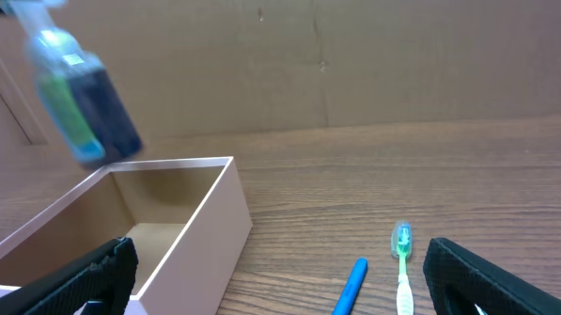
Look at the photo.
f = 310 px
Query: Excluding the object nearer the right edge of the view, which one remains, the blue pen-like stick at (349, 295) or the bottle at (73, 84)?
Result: The bottle
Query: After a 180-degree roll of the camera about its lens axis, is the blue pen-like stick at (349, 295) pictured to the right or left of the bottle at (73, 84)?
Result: Left
